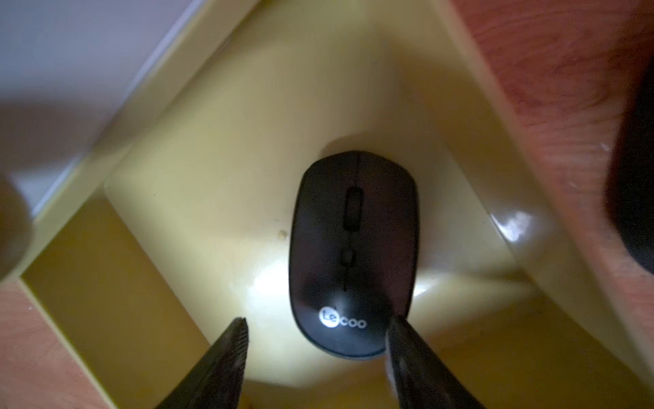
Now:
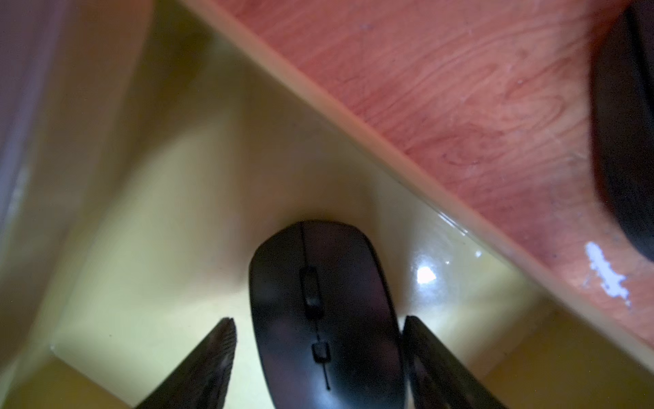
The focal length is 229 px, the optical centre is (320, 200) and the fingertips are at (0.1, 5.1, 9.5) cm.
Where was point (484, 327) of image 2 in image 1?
[471, 304]
